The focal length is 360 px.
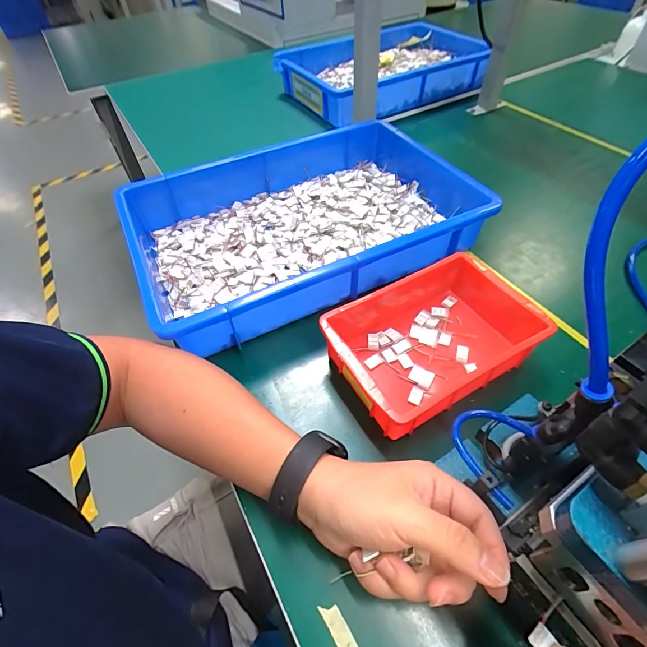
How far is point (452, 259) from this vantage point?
0.41 m

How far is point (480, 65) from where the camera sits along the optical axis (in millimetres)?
806

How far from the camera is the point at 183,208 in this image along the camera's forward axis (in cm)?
55.7

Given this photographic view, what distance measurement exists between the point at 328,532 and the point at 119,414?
21.5 centimetres

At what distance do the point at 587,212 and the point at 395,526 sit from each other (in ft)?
1.91

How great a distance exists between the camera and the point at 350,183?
0.59 m

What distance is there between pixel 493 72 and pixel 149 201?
74.6 cm

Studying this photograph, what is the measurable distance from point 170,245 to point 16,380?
31.3 centimetres

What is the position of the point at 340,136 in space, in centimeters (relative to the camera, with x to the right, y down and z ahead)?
(2.7, -30.9, 59.8)

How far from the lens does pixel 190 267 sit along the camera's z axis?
1.541 feet

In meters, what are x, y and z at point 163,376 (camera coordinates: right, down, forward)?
(-0.140, 0.047, 0.318)

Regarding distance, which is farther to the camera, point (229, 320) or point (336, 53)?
point (336, 53)

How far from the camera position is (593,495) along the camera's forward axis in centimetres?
14.9

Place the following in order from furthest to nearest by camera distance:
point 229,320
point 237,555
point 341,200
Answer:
point 341,200, point 237,555, point 229,320

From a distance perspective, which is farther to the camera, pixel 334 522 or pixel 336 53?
pixel 336 53

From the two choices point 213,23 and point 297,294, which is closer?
point 297,294

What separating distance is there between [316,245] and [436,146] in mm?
392

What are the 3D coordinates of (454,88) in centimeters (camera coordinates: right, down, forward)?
(30.0, -54.0, 82.9)

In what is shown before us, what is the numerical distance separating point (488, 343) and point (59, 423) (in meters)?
0.39

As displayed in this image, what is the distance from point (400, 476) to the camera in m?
0.25

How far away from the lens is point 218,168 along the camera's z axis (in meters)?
0.54

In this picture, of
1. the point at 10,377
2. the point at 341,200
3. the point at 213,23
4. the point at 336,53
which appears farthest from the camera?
the point at 213,23

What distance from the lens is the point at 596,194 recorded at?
1.945 feet
